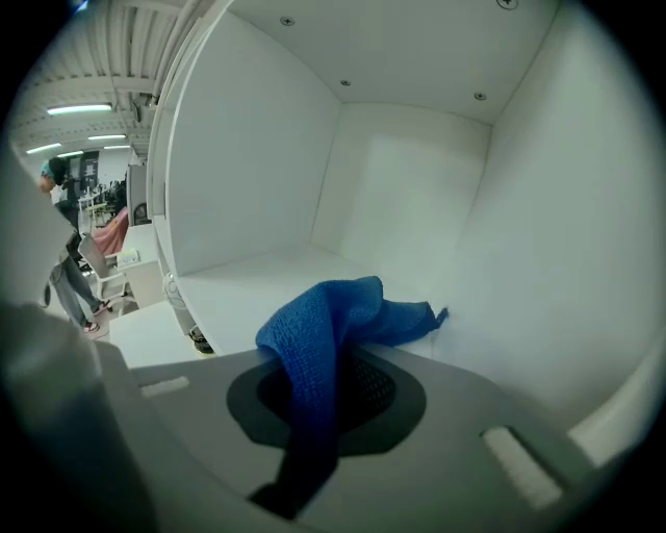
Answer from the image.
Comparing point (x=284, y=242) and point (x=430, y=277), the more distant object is point (x=284, y=242).
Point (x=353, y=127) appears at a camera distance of 0.223m.
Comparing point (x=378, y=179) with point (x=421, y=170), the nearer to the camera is point (x=421, y=170).
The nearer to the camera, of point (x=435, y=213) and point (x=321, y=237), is point (x=435, y=213).
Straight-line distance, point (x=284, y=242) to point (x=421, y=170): 0.249m.
